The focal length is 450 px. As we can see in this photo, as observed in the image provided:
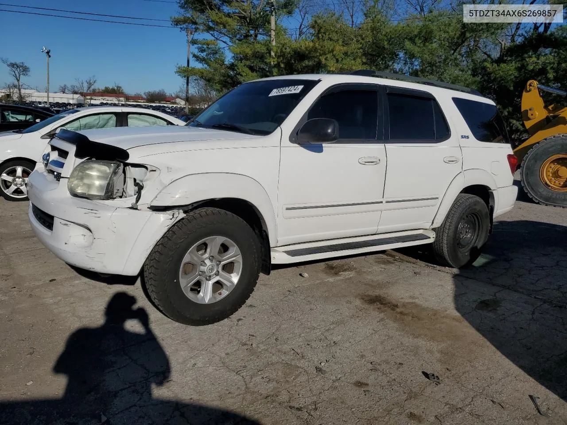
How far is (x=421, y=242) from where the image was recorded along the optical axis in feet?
15.6

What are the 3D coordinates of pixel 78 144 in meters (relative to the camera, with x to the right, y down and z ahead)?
(-1.45, -0.48, 3.17)

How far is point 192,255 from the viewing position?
3.21m

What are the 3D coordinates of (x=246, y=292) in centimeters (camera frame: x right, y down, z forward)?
(-29, 63, 353)

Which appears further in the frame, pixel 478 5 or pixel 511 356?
pixel 478 5

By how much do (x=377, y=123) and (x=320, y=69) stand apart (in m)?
17.4

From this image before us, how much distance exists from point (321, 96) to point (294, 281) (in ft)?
5.93

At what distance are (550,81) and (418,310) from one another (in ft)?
48.8

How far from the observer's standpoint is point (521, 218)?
7938mm

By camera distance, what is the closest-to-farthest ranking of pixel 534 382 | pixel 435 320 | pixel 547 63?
pixel 534 382
pixel 435 320
pixel 547 63

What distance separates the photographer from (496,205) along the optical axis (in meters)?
5.34

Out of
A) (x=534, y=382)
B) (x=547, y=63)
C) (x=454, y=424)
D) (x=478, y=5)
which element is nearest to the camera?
(x=454, y=424)

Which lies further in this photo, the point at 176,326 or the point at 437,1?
the point at 437,1

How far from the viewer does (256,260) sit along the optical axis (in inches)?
138

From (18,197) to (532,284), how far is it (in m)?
7.79

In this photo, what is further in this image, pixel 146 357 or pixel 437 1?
pixel 437 1

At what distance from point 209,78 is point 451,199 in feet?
73.3

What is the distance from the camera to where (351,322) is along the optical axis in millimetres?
3629

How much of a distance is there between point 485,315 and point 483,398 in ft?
4.29

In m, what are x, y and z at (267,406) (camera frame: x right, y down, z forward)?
(-0.09, 1.10, 2.54)

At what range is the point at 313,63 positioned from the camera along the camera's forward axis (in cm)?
2022

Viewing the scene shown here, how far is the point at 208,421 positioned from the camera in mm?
2387

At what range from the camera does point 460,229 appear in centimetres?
504
